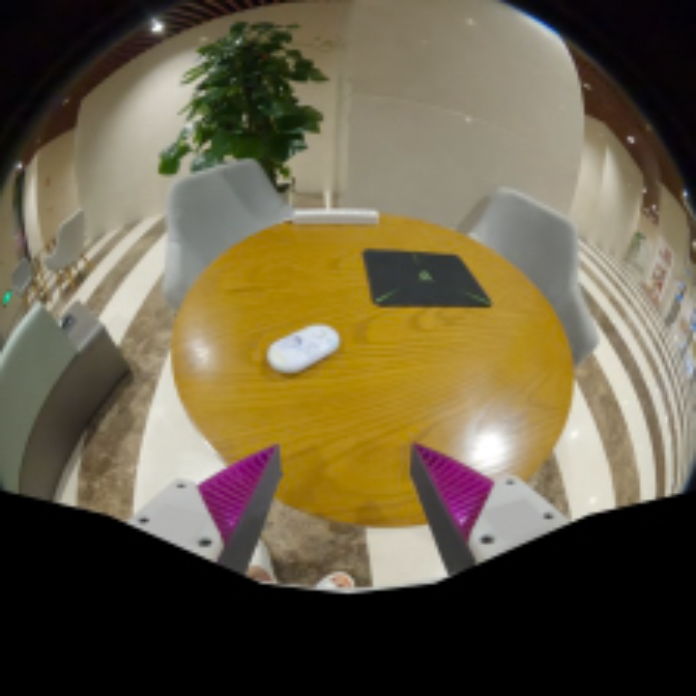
Of the round wooden table at pixel (405, 389) and the spot at (442, 160), nearest the camera position is the round wooden table at pixel (405, 389).
The distance of the spot at (442, 160) from the spot at (374, 495) is about 1285 mm.
Measured from the camera, the spot at (169, 343) is 1377 mm away.
From the viewpoint of this photo, the spot at (355, 492) is 265 mm away.
The spot at (343, 228) is farther from the camera than the spot at (287, 281) by 171 mm.
Measured point to point, the round wooden table at pixel (405, 389) and the spot at (343, 228) are 503 mm apart.
